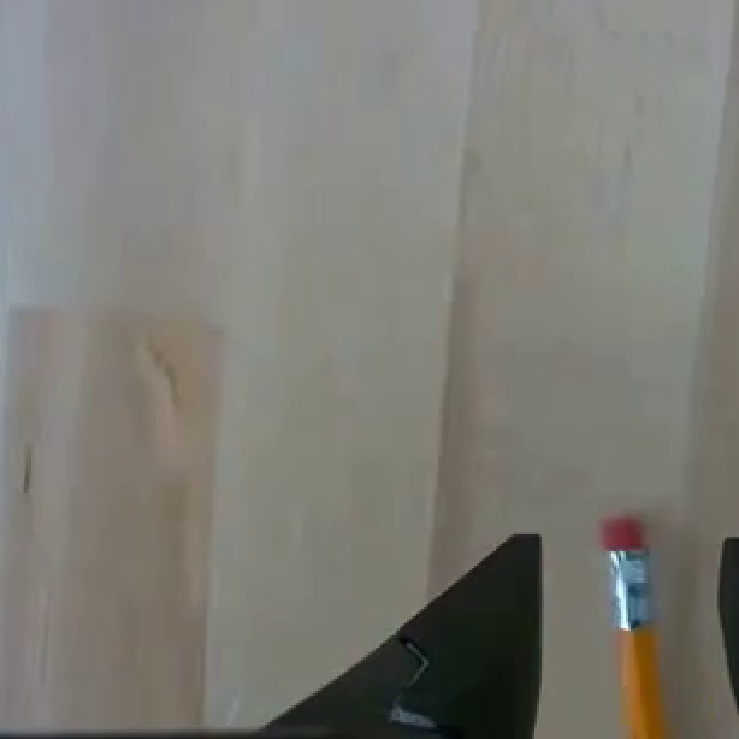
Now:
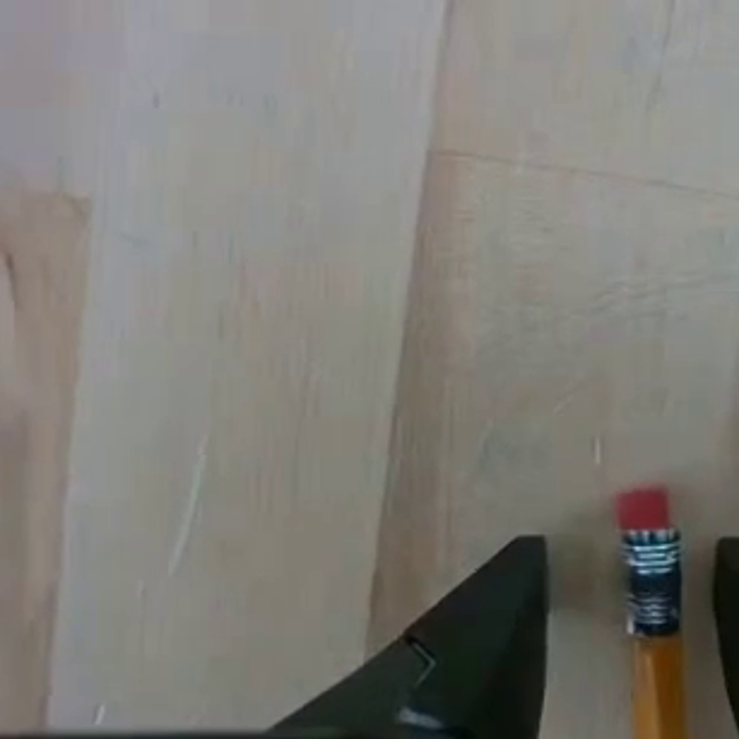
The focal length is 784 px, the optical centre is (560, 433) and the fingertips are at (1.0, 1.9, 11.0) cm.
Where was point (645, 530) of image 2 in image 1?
[622, 550]
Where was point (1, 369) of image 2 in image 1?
[165, 445]
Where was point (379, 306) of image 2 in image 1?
[425, 392]
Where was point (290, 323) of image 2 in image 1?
[362, 407]
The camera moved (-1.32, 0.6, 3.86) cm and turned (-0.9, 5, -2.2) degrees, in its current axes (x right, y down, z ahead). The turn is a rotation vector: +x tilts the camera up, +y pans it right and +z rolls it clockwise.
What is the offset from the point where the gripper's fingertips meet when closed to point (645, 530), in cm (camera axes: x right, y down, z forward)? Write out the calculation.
Same point in image 1: (622, 550)
Lens distortion: small
Corrected for the turn = (622, 550) rotated by (0.9, -5, 2.2) degrees = (549, 538)
Shift in x = 549 - 645 = -96 px
Pixels from centre = 549 - 560 = -11 px
Depth = (focal length × move right - pixels from centre × move ahead) / shift = (784 × (-1.32) - (-11) × 3.86) / (-96) = (-1034.88 - (-42.46)) / (-96) = -992.42 / (-96) = 10.3 cm
Right of the camera = (x - centre x) × depth / focal length = (645 - 560) × 10.3 / 784 = 1.1 cm
Down from the camera = (y - centre y) × depth / focal length = (530 - 433) × 10.3 / 784 = 1.3 cm
From the fingertips = (right, down, depth) - fingertips = (1.1, 1.3, 10.3) - (1.0, 1.9, 11.0) = (0.1, -0.6, -0.7) cm
Between the fingers? yes
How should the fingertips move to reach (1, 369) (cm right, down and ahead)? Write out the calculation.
Same point in image 1: (165, 445)
Lens distortion: small
Corrected for the turn = (165, 445) rotated by (0.9, -5, 2.2) degrees = (75, 416)
Shift in x = 75 - 1 = 74 px
Pixels from centre = 75 - 560 = -485 px
Depth = (focal length × move right - pixels from centre × move ahead) / shift = (784 × (-1.32) - (-485) × 3.86) / 74 = (-1034.88 - (-1872.1)) / 74 = 837.22 / 74 = 11.3 cm
Right of the camera = (x - centre x) × depth / focal length = (1 - 560) × 11.3 / 784 = -8.1 cm
Down from the camera = (y - centre y) × depth / focal length = (369 - 433) × 11.3 / 784 = -0.9 cm
From the fingertips = (right, down, depth) - fingertips = (-8.1, -0.9, 11.3) - (1.0, 1.9, 11.0) = (-9.1, -2.8, 0.3) cm
Between the fingers? no
